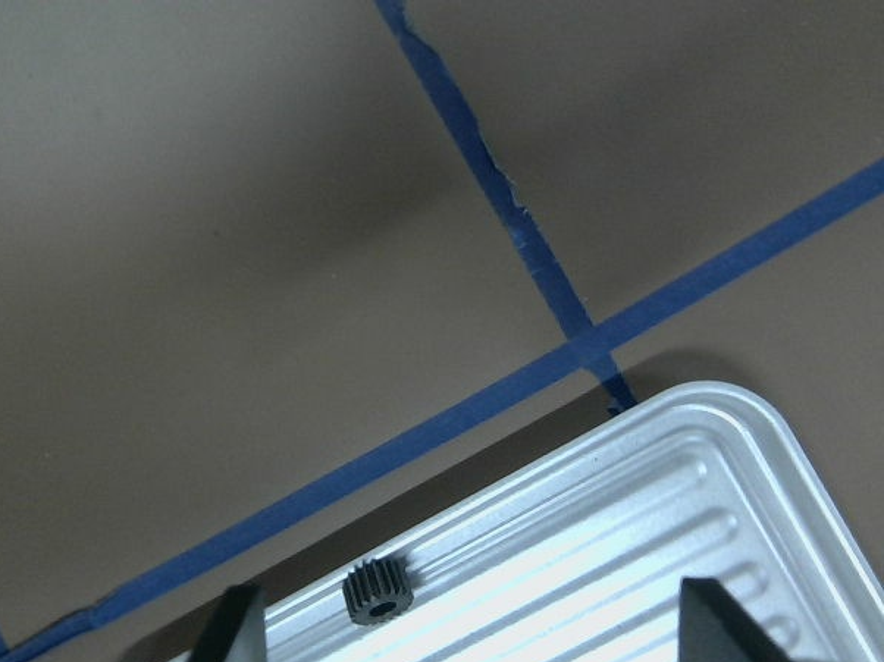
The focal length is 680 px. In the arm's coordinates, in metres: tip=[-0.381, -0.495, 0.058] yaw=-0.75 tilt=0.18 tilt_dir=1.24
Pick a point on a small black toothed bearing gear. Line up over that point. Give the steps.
Small black toothed bearing gear: pixel (376, 587)
Where the gripper would land: (468, 531)
Error right in the image ≈ -0.029 m
Error up in the image ≈ -0.014 m
Image right, in the arm's axes = (cos(yaw), sin(yaw)) = (cos(-0.75), sin(-0.75)) = (0.732, -0.682)
Image up, in the arm's axes = (-sin(yaw), cos(yaw)) = (0.682, 0.732)
Move = error right × image right + error up × image up = -0.029 × (0.732, -0.682) + (-0.014) × (0.682, 0.732) = (-0.031, 0.010) m
New position = tip + move = (-0.381, -0.495) + (-0.031, 0.010) = (-0.412, -0.485) m
Distance to move = √((-0.031)² + 0.010²) = 0.033 m
Already lined up (within 0.02 m)? 0.033 ≥ 0.02, so no
